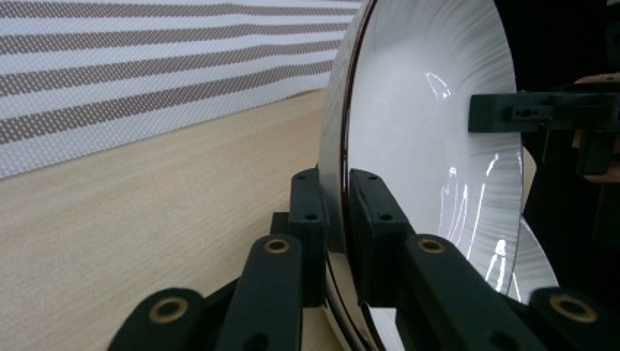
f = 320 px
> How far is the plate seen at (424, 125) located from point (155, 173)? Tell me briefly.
Straight line: 0.146 m.
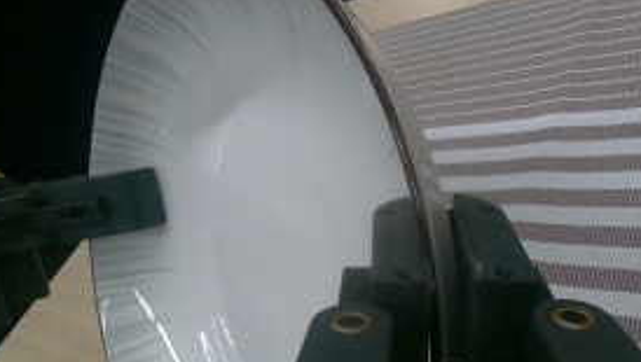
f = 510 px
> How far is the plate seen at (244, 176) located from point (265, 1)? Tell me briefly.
Straight line: 0.067 m.
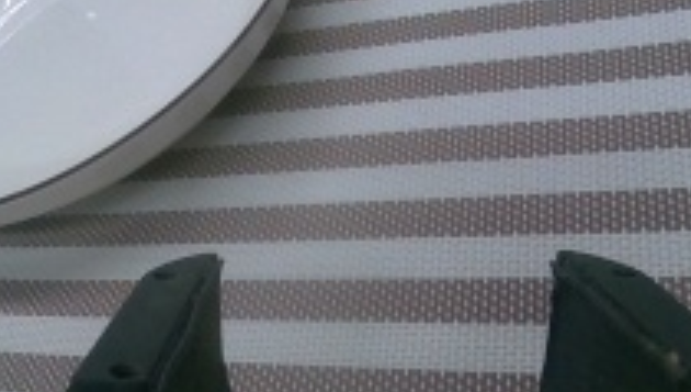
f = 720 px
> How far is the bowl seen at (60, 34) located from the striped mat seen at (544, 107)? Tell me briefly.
Straight line: 0.184 m.
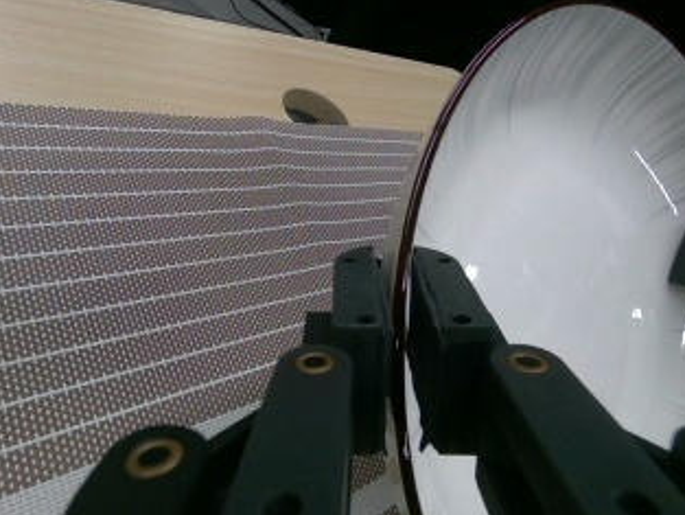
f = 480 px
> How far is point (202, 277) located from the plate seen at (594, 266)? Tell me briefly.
Straight line: 0.160 m.
